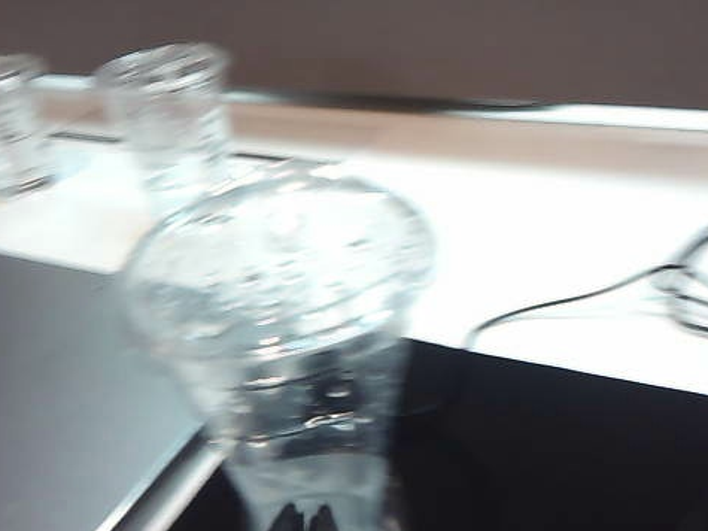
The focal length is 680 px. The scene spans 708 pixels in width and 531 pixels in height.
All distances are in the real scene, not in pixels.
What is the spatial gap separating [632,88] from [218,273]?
0.504 m

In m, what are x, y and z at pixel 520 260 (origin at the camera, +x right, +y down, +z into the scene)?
(0.111, -0.003, 0.446)

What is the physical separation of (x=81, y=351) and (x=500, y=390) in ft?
0.760

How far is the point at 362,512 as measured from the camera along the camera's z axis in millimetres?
198

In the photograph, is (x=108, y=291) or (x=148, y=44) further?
(x=148, y=44)

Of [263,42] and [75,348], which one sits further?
[263,42]

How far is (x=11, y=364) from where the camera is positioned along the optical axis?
0.383 metres

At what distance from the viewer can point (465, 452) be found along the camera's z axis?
307mm

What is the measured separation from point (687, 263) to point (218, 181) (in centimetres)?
33.6

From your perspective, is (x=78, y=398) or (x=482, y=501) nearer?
(x=482, y=501)

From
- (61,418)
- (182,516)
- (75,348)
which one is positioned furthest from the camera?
(75,348)

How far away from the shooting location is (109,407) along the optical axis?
0.343m

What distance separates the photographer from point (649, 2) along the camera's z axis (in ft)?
1.738

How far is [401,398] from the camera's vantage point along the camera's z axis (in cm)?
34.2

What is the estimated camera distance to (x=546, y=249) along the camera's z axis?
45.3cm

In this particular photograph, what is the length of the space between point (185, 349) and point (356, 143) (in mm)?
509

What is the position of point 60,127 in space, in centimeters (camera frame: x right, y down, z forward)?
(-33.5, -15.8, 79.1)

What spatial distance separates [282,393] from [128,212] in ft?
1.489

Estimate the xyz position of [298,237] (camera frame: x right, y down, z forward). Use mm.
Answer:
(-15, -7, 185)

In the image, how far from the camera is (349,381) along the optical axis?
171 mm

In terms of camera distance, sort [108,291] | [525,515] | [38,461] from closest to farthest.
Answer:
[525,515] < [38,461] < [108,291]

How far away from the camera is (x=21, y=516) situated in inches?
11.51

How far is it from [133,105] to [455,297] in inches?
9.92
